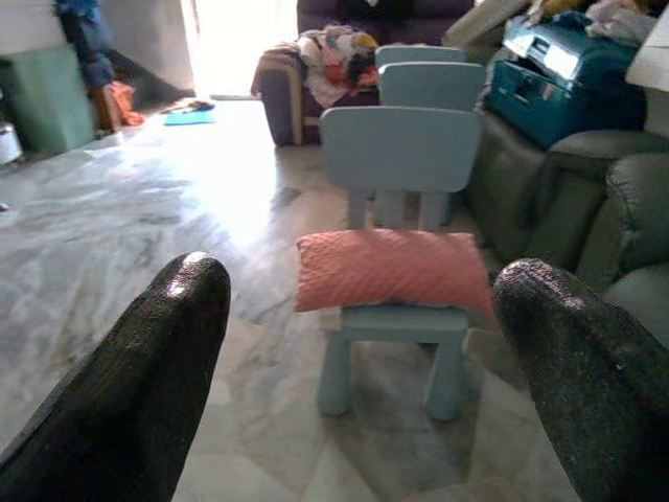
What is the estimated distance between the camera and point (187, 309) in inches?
3.04

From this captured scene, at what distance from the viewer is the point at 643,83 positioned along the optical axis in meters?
1.008

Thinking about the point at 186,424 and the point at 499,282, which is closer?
the point at 186,424

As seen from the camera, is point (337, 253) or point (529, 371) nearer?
point (529, 371)

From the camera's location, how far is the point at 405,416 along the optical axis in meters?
1.036

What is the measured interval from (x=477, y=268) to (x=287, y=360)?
582mm

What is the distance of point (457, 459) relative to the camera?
37.19 inches

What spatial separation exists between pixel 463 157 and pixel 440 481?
0.732m

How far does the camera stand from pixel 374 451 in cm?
96.0

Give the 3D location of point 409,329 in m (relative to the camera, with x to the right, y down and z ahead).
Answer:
(0.151, 0.175, 0.889)

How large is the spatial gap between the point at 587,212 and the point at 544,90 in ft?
1.512

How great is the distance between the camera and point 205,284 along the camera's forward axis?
87 millimetres

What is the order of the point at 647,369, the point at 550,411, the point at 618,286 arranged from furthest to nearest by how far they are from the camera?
the point at 618,286, the point at 550,411, the point at 647,369

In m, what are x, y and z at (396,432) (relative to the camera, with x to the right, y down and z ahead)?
(0.141, 0.443, 1.001)

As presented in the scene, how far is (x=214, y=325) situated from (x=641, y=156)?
1080 millimetres

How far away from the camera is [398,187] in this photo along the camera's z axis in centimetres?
103.0

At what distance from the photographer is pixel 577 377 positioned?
0.237ft

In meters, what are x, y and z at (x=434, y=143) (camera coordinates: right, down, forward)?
(0.227, -0.243, 0.987)

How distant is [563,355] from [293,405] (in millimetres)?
1065

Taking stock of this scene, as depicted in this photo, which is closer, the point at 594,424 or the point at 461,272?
the point at 594,424

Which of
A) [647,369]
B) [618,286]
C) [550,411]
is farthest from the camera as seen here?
[618,286]

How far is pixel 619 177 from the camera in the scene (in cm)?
88.0

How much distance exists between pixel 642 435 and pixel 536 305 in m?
0.029
